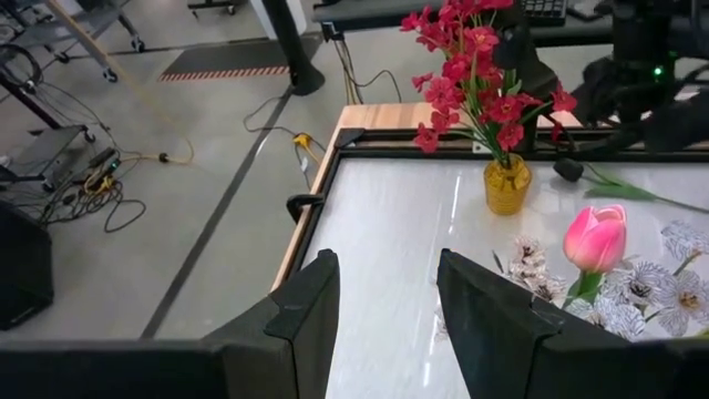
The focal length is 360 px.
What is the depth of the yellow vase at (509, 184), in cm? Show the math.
Physical size ≈ 6.4 cm
Edge pixels: (485, 184), (528, 184)
Size in the image = 528 - 485 = 43 px
Distance from the camera = focal length · physical size / size in the image = 360 · 6.4 / 43 = 53.6 cm
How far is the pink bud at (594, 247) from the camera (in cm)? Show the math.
Physical size ≈ 4.1 cm
Edge pixels: (594, 208), (594, 272)
Size in the image = 272 - 208 = 64 px
Distance from the camera = focal length · physical size / size in the image = 360 · 4.1 / 64 = 23.1 cm
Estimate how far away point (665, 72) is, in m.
0.39
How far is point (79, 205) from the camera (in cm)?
243.7
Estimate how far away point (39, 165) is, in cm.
267.4
